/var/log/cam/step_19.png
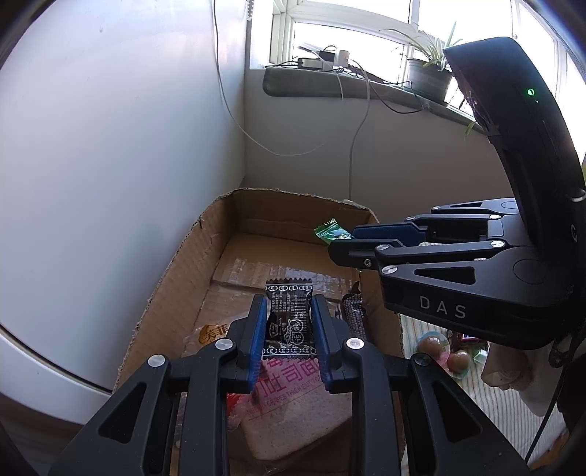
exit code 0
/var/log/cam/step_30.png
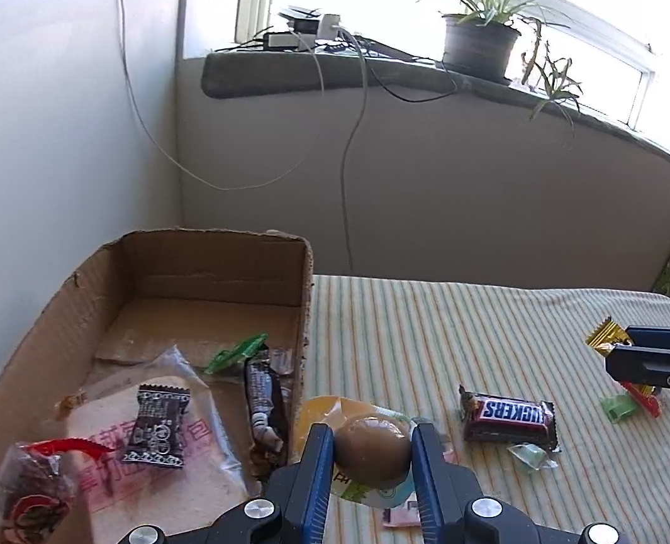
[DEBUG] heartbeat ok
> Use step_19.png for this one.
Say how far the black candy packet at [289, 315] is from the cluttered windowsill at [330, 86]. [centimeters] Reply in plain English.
Somewhere around 53.4 centimeters.
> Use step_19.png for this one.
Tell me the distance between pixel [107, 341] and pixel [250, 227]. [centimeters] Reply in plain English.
Just about 20.5 centimeters.
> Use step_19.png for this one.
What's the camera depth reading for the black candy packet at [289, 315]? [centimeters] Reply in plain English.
Close to 11.5 centimeters.
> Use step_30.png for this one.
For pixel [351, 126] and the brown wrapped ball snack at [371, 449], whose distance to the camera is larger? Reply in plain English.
Pixel [351, 126] is further away.
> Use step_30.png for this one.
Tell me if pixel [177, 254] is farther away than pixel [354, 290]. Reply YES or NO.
NO
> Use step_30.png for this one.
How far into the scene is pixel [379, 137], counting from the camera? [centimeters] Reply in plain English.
60.8 centimeters or so.
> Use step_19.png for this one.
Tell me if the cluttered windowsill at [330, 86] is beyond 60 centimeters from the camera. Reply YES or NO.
NO
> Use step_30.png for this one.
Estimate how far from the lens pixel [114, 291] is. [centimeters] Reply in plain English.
Looks like 27.9 centimeters.
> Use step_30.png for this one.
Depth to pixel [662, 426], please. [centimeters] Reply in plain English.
21.9 centimeters from the camera.
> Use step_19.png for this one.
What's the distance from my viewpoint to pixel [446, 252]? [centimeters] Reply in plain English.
Approximately 7.9 centimeters.
